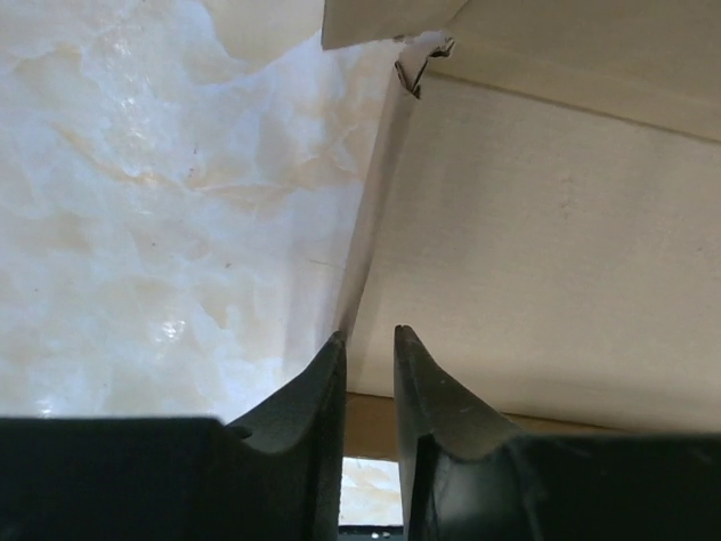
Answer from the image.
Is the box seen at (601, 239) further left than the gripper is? no
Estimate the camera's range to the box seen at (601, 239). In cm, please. 17.1 centimetres
